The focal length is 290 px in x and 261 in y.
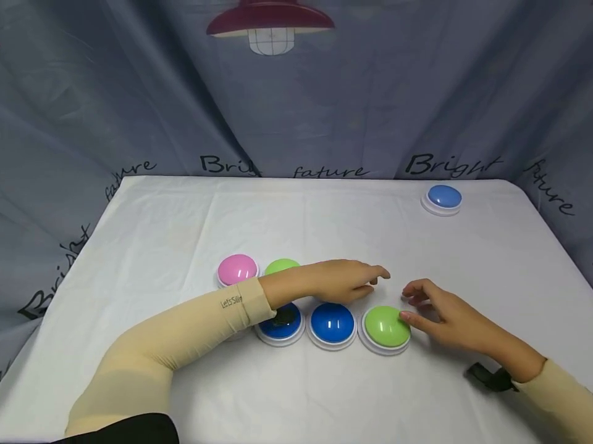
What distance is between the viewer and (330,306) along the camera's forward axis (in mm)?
520

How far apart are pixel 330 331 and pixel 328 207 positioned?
1.026 ft

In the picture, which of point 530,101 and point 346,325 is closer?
point 346,325

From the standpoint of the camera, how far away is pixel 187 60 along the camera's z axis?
0.51 metres

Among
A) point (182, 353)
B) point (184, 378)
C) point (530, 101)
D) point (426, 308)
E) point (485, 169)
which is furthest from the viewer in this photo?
point (485, 169)

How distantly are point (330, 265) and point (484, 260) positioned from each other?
35.0 cm

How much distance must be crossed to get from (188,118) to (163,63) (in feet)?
0.41

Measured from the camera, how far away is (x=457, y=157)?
2.347 ft

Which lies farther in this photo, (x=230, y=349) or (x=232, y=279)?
(x=232, y=279)

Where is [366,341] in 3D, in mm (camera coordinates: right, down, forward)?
(114, 217, 478)

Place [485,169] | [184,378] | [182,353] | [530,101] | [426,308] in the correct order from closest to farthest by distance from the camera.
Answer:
[182,353] < [184,378] < [426,308] < [530,101] < [485,169]

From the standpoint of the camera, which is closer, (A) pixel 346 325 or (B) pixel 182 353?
(B) pixel 182 353

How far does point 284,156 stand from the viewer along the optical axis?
70.0cm

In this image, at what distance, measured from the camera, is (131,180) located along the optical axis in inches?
29.65

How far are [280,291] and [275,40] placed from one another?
1.497 ft

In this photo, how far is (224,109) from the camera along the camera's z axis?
585 mm

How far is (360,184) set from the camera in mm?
750

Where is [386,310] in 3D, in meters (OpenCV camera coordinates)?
(0.152, 0.165, 0.496)

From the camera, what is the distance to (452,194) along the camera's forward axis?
2.278 feet

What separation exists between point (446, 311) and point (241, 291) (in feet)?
0.98

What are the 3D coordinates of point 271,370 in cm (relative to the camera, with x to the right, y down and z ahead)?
(-3.9, 26.2, 46.4)

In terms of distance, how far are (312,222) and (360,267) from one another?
213 mm

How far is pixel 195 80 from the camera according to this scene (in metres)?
0.54
